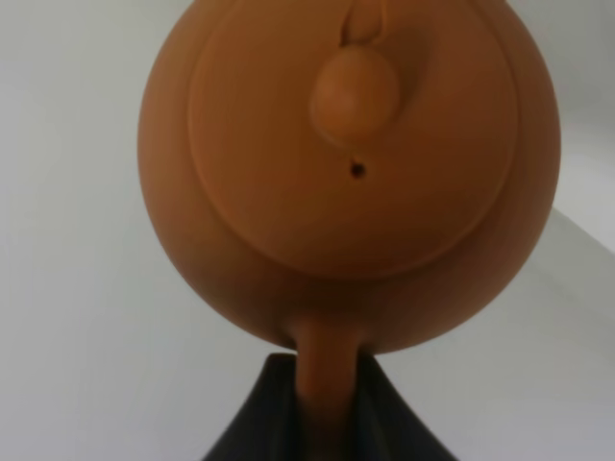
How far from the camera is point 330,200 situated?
91mm

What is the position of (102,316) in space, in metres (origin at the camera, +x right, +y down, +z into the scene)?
(-0.123, 0.054, 0.355)

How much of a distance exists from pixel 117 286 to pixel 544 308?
0.245m

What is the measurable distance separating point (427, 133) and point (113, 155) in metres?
0.300

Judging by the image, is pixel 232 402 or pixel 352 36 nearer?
pixel 352 36

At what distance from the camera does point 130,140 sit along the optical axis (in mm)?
361

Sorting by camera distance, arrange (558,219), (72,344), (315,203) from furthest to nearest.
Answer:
(72,344), (558,219), (315,203)

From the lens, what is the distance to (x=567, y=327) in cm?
31.1

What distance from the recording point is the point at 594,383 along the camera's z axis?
303 millimetres

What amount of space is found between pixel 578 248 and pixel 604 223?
0.111 ft

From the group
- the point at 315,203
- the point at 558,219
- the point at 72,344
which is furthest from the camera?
the point at 72,344

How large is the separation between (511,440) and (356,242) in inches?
10.00

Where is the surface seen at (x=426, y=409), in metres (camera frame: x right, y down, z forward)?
(0.064, 0.097, 0.313)

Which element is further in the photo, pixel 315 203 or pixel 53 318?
pixel 53 318

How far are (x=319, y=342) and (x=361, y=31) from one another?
0.051 m

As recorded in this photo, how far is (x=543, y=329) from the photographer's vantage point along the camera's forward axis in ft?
1.026

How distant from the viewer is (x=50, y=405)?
0.355 metres

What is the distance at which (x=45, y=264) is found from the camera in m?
0.357

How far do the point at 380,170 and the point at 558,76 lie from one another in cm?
15.7

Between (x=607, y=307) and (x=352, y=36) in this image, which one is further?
(x=607, y=307)

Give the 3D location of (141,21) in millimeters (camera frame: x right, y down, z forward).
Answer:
(-105, -131, 375)

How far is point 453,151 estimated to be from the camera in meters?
0.096

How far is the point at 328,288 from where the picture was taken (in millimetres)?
93
